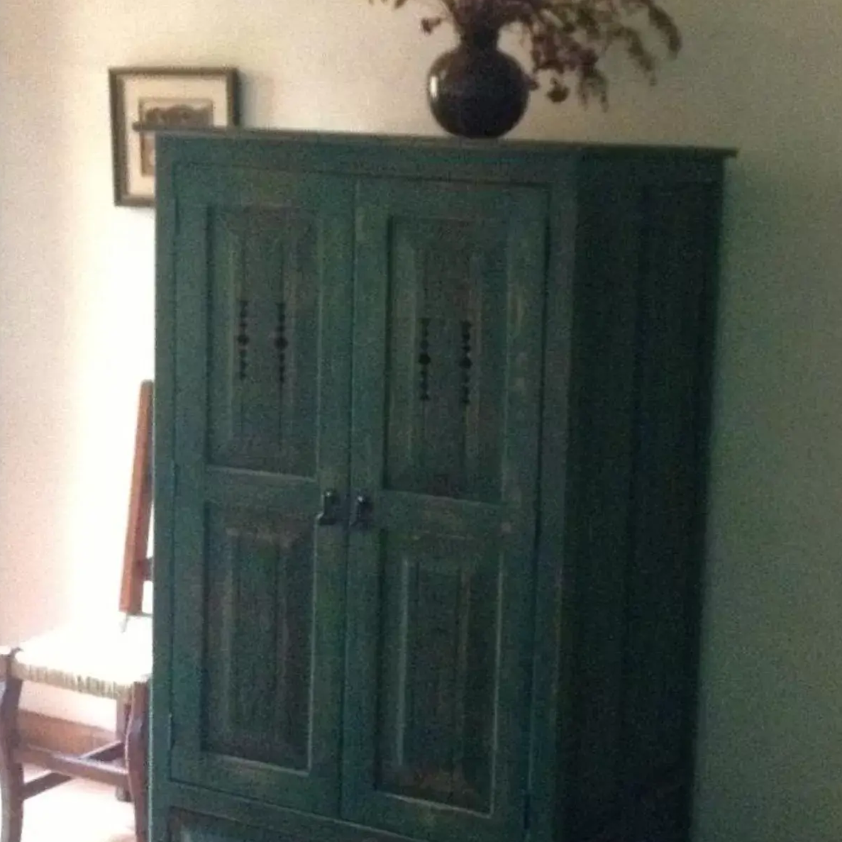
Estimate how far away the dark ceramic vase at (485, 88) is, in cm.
295.9
